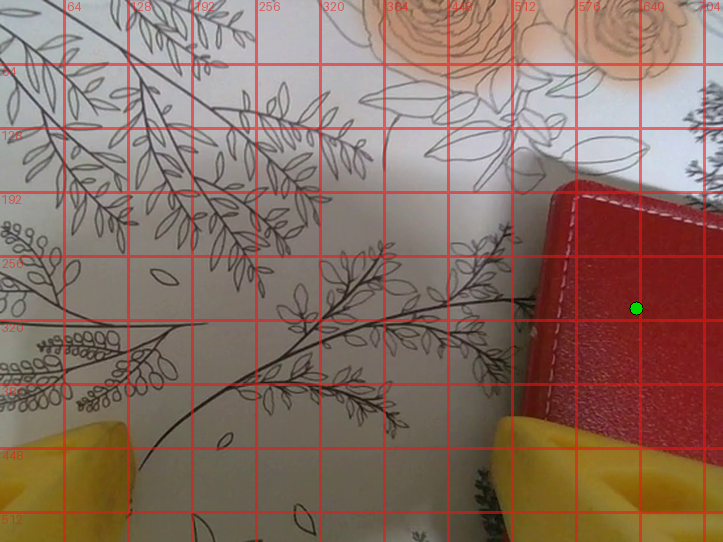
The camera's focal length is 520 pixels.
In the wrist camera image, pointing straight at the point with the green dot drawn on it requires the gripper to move up.
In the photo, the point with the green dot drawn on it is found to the right of the gripper.
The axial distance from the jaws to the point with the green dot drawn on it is 1.8 cm.
